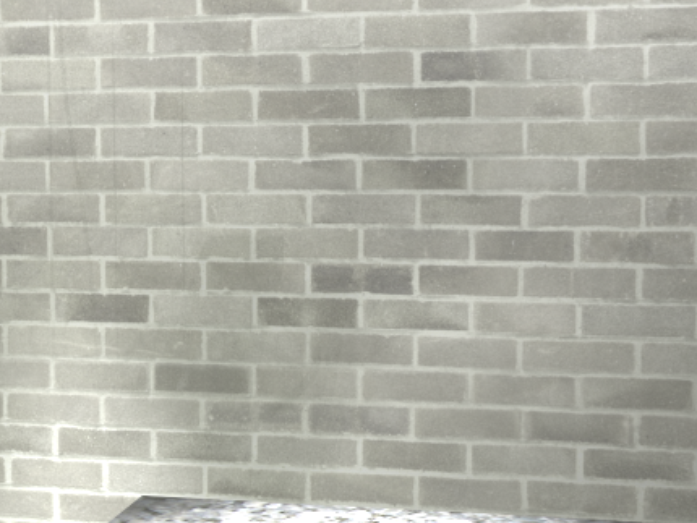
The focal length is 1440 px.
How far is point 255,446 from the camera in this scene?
3.66m

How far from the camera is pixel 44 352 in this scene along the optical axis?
373cm

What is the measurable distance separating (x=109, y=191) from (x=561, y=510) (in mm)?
1381

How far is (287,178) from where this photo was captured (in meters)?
3.59

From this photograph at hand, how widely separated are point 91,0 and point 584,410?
1599mm

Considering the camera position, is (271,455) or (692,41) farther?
(271,455)

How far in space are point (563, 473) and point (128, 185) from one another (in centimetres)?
130

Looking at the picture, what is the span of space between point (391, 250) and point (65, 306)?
0.87 metres

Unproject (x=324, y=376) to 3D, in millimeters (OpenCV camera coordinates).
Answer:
(-61, 289, 3617)

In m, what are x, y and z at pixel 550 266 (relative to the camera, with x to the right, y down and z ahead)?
(0.48, 0.01, 3.50)

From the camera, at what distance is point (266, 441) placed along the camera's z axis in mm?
3657

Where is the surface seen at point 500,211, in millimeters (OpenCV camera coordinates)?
(363, -122, 3512)

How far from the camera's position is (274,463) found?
366 cm

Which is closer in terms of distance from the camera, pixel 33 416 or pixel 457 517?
pixel 457 517

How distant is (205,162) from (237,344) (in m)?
0.47

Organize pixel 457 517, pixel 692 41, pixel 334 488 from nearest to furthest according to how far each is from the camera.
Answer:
pixel 457 517 → pixel 692 41 → pixel 334 488

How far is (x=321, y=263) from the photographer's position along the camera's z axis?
359 centimetres

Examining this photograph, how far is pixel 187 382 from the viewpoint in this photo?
3.68 metres

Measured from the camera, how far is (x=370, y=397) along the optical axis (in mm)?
3603

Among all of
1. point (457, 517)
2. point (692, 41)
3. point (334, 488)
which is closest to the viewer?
point (457, 517)

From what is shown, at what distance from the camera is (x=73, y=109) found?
3.66 m

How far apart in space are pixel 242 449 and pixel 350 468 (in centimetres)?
28

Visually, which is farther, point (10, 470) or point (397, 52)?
point (10, 470)
